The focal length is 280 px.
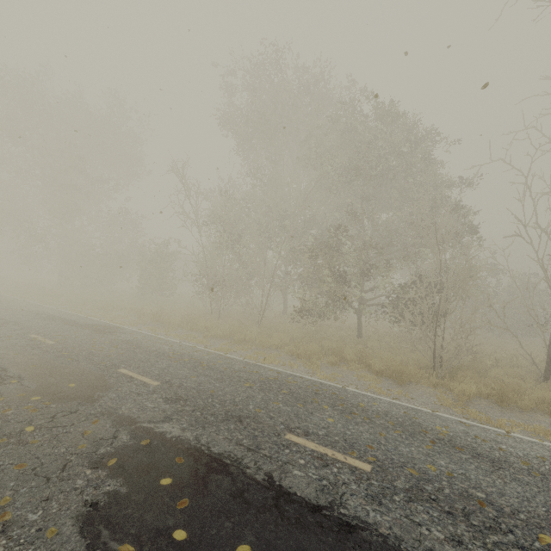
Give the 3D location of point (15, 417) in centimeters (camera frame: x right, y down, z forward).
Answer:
(-459, 252, 487)

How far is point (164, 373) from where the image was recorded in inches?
295

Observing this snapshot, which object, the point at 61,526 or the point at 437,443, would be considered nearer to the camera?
the point at 61,526

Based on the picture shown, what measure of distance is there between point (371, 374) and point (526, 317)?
1945 cm

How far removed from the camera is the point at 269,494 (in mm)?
3688

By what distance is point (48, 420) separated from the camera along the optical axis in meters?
4.88

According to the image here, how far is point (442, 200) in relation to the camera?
14.2 meters

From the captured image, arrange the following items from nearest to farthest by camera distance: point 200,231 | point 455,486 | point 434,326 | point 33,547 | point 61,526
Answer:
point 33,547 → point 61,526 → point 455,486 → point 434,326 → point 200,231

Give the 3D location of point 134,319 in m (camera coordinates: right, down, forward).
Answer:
(-8.02, 2.53, 15.70)

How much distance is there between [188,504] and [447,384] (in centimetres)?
954

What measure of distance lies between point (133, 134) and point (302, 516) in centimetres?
3171

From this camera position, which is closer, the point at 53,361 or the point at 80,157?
the point at 53,361

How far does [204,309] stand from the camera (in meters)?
22.1

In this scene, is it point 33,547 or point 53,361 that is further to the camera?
point 53,361

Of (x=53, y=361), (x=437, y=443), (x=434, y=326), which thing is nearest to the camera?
(x=437, y=443)

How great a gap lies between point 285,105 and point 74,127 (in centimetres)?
2045

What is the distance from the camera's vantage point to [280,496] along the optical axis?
3676 millimetres

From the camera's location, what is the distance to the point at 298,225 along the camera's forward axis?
16781mm

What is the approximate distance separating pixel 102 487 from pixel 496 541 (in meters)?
4.93

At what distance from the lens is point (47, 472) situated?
3.74 meters

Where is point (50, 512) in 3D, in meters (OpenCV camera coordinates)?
(-2.60, 2.74, 3.18)

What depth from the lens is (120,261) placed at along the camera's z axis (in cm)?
2605

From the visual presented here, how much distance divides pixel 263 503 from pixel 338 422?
2.74 meters
